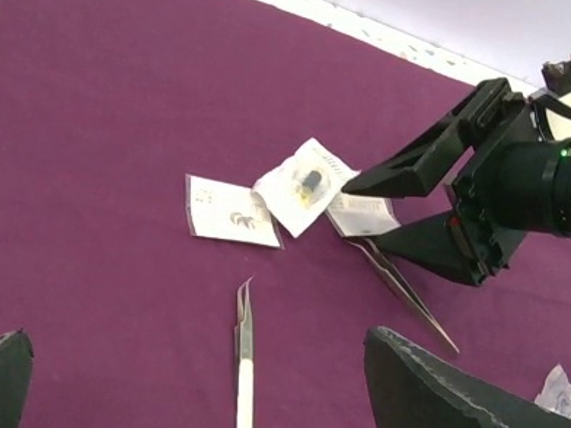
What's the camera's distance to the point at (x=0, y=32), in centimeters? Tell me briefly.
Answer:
The distance from the camera to the point at (x=0, y=32) is 38.8 centimeters.
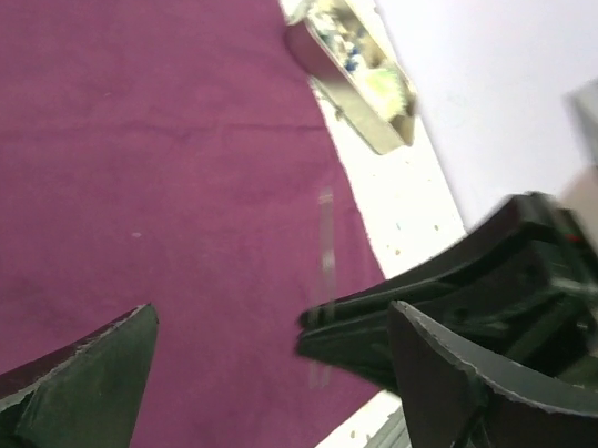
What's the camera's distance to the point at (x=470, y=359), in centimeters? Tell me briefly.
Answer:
The distance from the camera to the point at (x=470, y=359) is 9.1 centimeters.
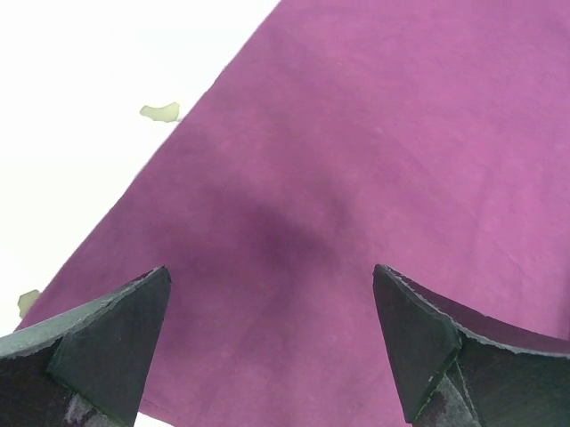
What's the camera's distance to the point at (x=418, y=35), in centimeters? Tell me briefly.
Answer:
The distance from the camera to the point at (x=418, y=35) is 17.4 centimeters.
